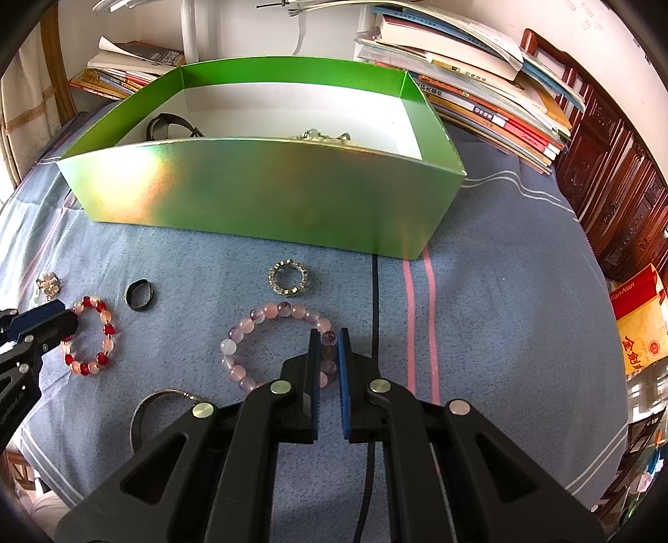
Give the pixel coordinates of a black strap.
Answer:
(166, 125)

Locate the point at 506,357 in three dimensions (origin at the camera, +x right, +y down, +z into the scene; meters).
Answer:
(0.116, 0.056, 0.133)

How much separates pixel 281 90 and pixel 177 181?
201 mm

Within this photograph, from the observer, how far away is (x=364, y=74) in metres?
0.217

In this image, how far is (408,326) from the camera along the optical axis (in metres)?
0.140

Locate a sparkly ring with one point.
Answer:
(288, 277)

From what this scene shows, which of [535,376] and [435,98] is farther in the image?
[435,98]

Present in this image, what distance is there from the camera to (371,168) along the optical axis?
0.107 m

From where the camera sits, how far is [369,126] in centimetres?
25.8

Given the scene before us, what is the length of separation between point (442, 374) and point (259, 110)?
320 millimetres

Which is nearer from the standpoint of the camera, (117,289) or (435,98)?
(117,289)

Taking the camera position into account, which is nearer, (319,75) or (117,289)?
(117,289)

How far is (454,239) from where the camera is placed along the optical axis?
0.575 ft

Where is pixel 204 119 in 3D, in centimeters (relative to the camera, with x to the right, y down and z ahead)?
(-15.2, -18.4, 24.5)

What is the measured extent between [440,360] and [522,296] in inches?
3.75

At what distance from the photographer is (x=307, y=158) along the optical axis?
0.105 metres

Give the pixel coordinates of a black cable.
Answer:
(374,292)

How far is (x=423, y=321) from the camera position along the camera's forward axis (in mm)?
142

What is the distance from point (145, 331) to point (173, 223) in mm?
75

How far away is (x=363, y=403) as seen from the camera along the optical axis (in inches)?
2.89

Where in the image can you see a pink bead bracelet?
(250, 326)
